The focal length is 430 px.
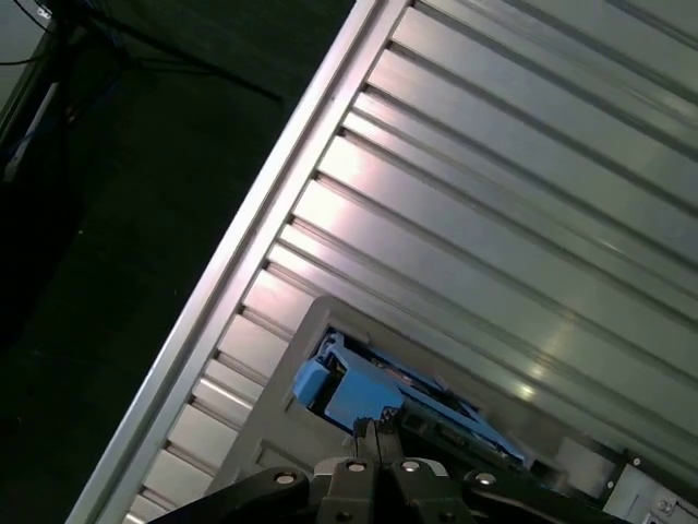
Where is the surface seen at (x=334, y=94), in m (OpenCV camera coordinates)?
(-0.012, -0.137, 0.341)

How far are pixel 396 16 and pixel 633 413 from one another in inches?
14.28

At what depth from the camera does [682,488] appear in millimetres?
289

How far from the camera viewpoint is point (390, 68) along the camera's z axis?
33.9 cm

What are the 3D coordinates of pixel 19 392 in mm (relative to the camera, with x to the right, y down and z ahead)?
(-884, 336, 1142)

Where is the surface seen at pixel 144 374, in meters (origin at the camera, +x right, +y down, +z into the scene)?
(-0.545, 0.288, 1.141)

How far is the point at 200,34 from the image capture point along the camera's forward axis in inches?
47.04

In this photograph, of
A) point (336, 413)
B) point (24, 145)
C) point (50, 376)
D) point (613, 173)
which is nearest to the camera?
point (336, 413)

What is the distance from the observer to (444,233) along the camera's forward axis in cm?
33.5

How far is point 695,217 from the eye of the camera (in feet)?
1.10

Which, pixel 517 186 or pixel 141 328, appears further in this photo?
pixel 141 328

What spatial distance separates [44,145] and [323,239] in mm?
1186

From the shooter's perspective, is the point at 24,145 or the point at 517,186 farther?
the point at 24,145

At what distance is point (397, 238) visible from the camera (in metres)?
0.34

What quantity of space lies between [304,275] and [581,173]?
231mm

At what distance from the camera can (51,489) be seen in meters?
1.14

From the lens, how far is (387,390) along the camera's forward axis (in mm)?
176

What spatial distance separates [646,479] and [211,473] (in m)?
0.32

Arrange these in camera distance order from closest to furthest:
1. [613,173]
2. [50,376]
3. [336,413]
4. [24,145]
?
[336,413]
[613,173]
[24,145]
[50,376]

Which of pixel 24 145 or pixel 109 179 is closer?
pixel 24 145

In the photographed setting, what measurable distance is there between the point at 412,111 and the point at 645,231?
20.5 centimetres

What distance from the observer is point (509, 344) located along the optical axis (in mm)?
334

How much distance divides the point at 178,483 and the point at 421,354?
0.21 metres
